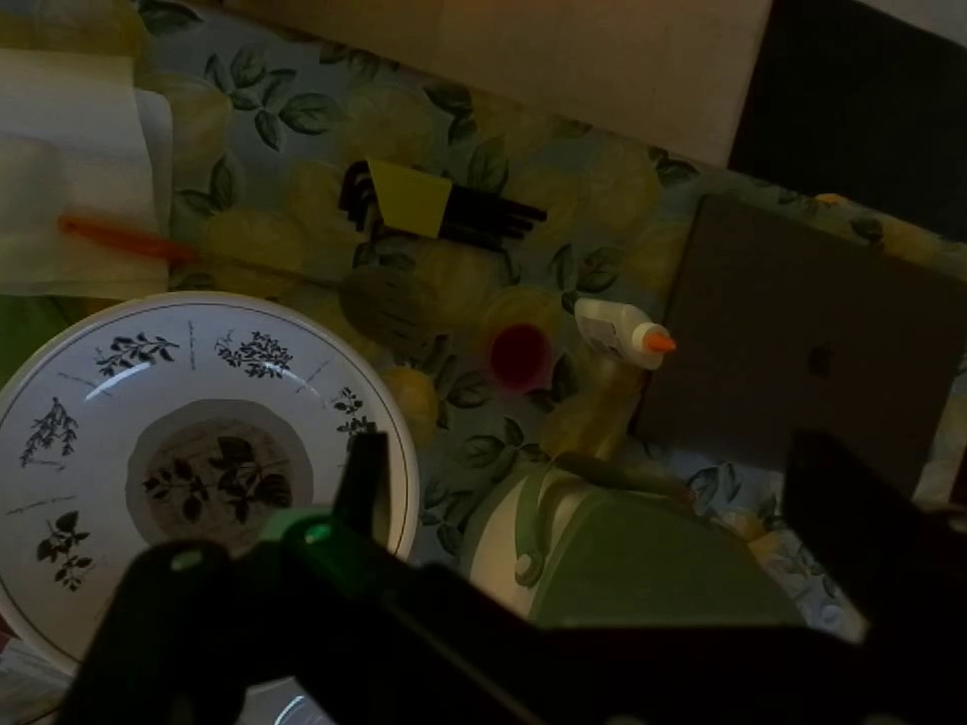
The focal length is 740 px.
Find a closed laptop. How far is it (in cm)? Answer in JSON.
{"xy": [812, 342], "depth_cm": 77.4}
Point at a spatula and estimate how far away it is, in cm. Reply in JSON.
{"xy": [126, 241], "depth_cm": 57.8}
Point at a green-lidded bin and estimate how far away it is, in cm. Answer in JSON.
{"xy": [659, 564], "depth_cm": 50.8}
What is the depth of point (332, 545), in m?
0.113
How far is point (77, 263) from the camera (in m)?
0.570
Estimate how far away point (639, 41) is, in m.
1.507
